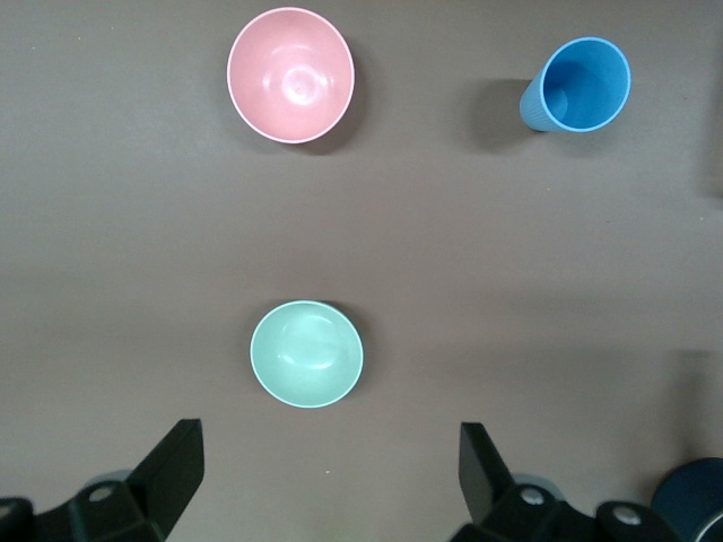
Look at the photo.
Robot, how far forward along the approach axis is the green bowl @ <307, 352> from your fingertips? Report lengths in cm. 39.4 centimeters
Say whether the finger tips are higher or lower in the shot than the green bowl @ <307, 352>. Lower
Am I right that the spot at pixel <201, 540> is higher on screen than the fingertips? No
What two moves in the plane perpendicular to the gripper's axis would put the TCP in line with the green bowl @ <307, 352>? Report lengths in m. Left: 0.058 meters, down: 0.090 meters
